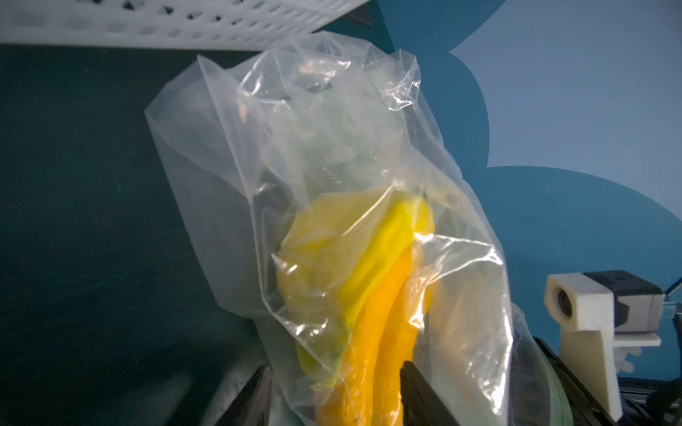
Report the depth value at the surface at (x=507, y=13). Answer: 0.370 m
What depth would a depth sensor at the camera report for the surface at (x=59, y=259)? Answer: 0.072 m
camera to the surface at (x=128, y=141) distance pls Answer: 0.091 m
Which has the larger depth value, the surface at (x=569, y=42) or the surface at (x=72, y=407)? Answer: the surface at (x=569, y=42)
